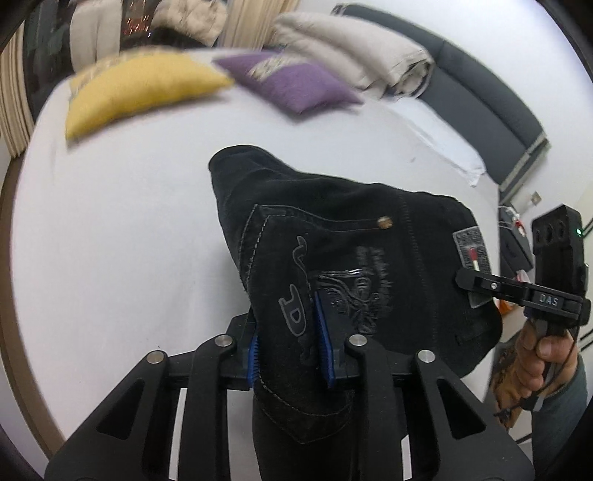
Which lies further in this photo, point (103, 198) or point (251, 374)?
point (103, 198)

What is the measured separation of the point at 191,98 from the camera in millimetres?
385

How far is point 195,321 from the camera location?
0.18 metres

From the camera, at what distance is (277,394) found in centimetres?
8.4

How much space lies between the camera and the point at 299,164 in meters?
0.34

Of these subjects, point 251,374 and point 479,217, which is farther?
point 479,217

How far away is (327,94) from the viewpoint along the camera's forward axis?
51.9 cm

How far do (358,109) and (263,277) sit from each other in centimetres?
73.6

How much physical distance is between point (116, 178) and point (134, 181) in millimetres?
31

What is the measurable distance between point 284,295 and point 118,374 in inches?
6.49

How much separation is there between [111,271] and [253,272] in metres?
0.17

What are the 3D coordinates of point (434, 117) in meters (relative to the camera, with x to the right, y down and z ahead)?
(0.780, -0.678, 0.937)

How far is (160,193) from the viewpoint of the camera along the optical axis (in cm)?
23.6

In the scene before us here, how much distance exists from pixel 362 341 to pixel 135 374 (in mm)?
78

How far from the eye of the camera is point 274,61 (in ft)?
1.60

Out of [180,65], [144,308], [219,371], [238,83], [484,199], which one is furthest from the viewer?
[484,199]

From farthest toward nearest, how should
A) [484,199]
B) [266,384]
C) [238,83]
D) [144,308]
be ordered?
[484,199], [238,83], [144,308], [266,384]

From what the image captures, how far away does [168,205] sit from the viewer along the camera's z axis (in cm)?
23.1

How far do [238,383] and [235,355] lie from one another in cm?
1.1

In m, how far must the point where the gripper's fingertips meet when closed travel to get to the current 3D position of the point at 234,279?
0.10

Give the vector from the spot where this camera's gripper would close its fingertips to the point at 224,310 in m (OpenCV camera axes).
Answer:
(-0.058, 0.027, 0.059)

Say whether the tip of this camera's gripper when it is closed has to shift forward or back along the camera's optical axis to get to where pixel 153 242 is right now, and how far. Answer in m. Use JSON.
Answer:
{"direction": "forward", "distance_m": 0.071}

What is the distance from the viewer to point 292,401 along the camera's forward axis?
0.274 ft

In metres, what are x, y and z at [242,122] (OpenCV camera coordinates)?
(-0.089, -0.217, 0.373)

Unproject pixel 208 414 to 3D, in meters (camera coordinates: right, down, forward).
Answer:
(-0.021, 0.044, 0.042)

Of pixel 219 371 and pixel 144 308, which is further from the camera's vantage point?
pixel 144 308

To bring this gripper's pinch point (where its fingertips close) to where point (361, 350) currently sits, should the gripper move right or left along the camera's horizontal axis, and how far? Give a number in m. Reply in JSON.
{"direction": "right", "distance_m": 0.024}
